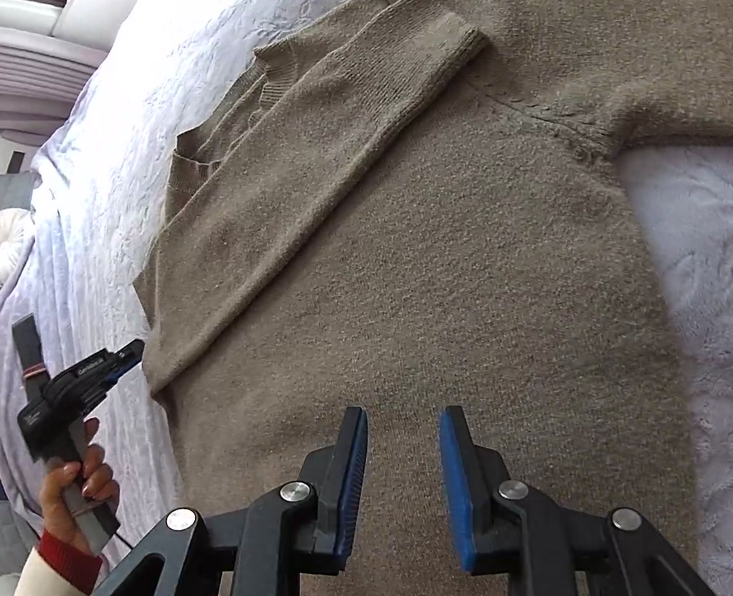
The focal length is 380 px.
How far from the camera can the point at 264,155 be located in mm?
213

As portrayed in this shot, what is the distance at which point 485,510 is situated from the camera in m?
0.068

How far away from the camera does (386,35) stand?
0.159 meters

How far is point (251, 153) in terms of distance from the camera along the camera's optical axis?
0.222 m

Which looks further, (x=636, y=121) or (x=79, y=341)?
(x=79, y=341)

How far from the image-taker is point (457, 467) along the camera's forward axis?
3.28 inches

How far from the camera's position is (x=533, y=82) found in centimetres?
11.9

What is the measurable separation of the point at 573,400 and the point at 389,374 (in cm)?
7.1

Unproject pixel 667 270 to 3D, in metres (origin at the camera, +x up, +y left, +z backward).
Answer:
(0.011, -0.101, -0.100)

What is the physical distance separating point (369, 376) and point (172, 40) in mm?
623

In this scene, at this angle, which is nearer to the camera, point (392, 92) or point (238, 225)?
point (392, 92)

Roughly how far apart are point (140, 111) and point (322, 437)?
1.959 ft

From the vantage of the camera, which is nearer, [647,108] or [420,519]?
[647,108]

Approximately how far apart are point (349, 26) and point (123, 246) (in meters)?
0.436

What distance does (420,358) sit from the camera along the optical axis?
0.143 metres

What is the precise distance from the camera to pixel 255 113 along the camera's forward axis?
0.229 metres

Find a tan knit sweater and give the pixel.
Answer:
[442, 271]

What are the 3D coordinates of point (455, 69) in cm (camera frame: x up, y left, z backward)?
(9.6, -3.4, -13.6)
